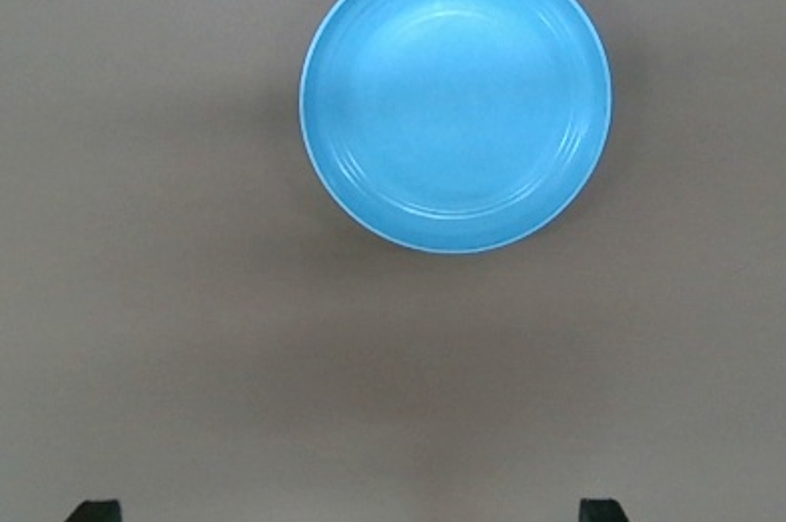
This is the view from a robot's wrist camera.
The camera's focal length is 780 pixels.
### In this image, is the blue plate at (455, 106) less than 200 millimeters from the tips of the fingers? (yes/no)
no

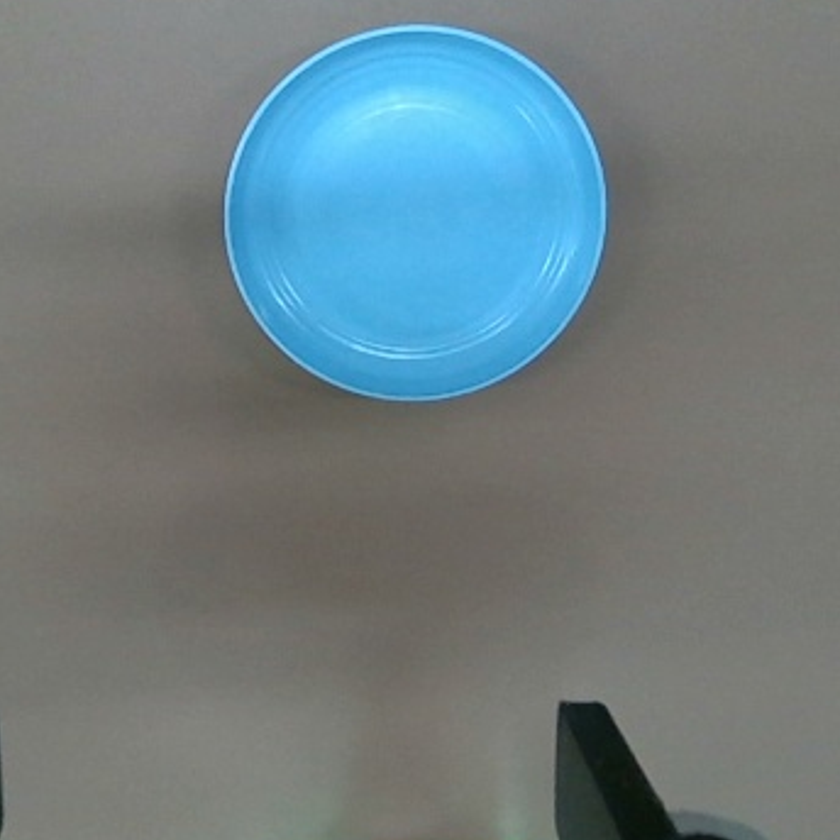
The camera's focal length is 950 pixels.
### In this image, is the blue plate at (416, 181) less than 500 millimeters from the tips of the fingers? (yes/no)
yes

